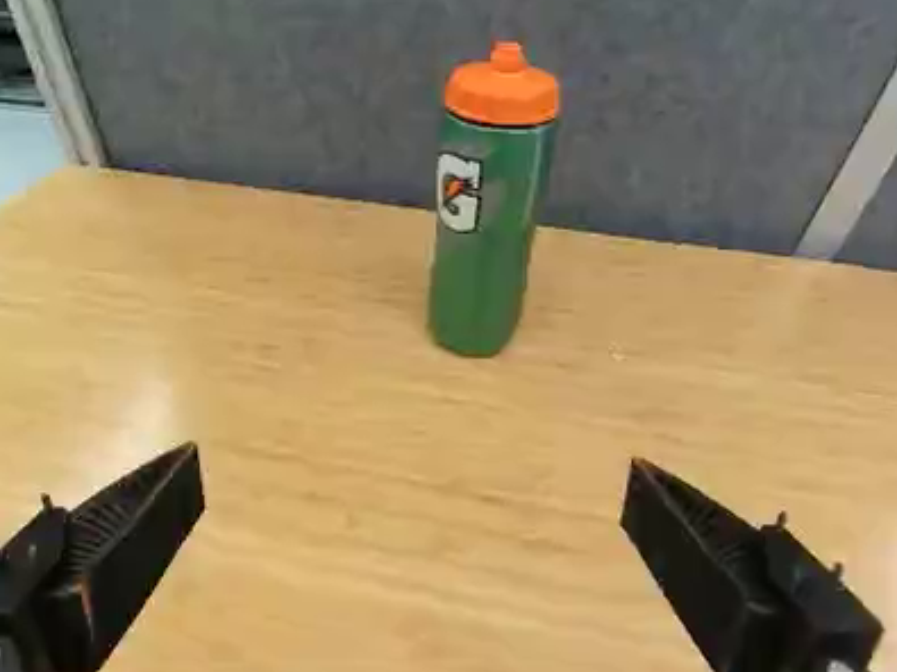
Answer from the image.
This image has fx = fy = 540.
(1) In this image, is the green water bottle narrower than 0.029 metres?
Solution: no
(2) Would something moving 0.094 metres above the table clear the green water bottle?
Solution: no
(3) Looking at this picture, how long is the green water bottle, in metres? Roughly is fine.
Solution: About 0.22 metres.
